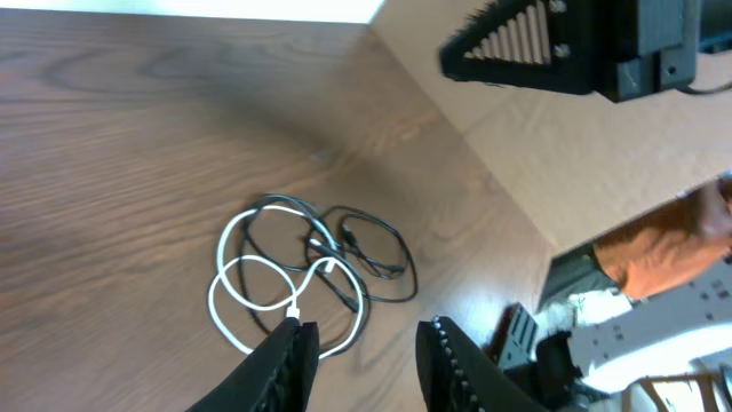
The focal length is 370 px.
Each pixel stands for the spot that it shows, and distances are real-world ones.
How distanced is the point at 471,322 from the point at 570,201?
1.641 ft

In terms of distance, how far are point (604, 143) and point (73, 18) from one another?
99.2 cm

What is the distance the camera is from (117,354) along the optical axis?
0.315 m

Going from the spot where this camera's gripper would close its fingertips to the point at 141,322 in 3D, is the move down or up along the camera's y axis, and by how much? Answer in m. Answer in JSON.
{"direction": "down", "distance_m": 0.072}

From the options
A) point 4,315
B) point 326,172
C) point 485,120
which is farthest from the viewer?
point 485,120

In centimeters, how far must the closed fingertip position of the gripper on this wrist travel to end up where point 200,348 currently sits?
32.3

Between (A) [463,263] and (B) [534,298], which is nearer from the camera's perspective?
(A) [463,263]

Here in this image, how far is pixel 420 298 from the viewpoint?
0.576 metres

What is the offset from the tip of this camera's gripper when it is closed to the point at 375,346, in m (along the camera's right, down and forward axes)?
(0.010, 0.147, 0.385)

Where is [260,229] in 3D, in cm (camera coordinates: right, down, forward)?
(-13.6, 2.9, 46.8)

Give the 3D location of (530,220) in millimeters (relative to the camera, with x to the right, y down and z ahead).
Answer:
(432, 37, 993)

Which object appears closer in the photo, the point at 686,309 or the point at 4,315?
the point at 4,315

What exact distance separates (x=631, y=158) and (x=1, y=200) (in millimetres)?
1048

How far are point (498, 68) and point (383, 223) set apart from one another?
1.430ft

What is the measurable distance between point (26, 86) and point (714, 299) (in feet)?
2.332

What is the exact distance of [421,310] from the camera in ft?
1.852

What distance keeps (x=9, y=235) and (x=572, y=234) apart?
1.055m

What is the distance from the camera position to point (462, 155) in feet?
3.123

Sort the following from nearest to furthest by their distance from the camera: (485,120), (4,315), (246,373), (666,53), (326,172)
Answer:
(246,373) < (666,53) < (4,315) < (326,172) < (485,120)

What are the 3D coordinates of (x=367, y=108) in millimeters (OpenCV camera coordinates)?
(-2, -208, 789)

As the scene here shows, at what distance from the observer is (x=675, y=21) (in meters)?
0.147

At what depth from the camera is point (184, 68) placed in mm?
534

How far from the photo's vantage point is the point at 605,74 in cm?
17.1

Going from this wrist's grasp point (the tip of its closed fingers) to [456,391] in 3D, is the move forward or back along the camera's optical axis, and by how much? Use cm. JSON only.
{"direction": "back", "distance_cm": 2.4}

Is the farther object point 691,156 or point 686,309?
point 691,156

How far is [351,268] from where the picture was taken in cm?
51.3

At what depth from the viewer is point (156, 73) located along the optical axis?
49.8 cm
